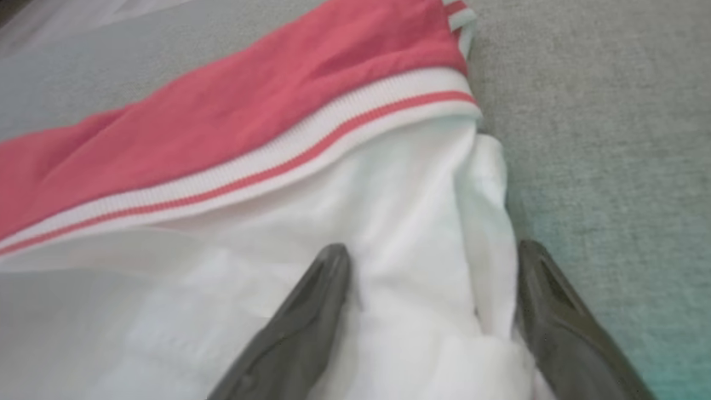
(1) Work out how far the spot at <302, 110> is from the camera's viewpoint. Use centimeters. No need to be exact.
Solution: 12 cm.
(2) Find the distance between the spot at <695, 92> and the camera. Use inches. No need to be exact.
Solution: 4 in.
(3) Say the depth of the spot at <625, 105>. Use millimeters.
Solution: 103 mm.
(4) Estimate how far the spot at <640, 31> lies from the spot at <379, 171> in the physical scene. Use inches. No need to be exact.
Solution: 4 in.
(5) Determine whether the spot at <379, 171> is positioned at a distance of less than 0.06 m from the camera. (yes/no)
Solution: No.
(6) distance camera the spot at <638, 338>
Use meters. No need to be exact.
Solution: 0.07 m.
